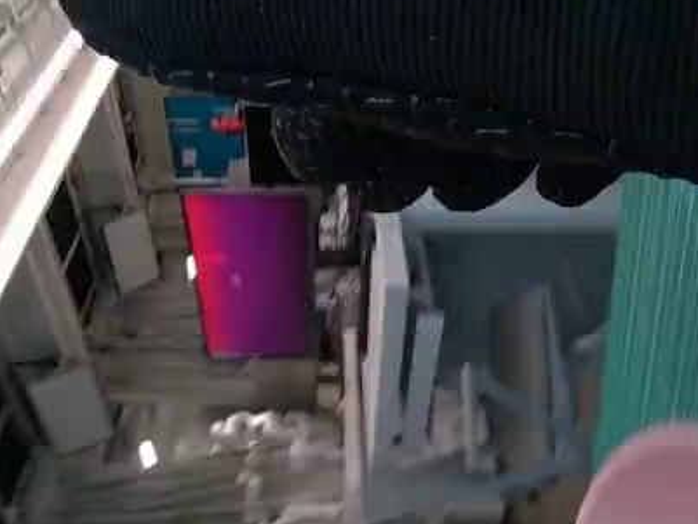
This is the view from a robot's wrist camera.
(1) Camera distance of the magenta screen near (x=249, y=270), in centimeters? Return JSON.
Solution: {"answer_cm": 191.6}
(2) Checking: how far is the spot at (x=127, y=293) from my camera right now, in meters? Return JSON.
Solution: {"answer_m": 5.931}
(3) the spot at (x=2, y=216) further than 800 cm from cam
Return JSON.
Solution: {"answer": false}
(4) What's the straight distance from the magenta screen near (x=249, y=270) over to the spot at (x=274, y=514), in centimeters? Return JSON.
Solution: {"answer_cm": 277.9}
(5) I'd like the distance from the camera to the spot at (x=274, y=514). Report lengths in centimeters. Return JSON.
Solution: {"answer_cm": 424.2}
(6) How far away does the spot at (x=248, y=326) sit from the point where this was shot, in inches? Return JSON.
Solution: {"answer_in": 79.9}
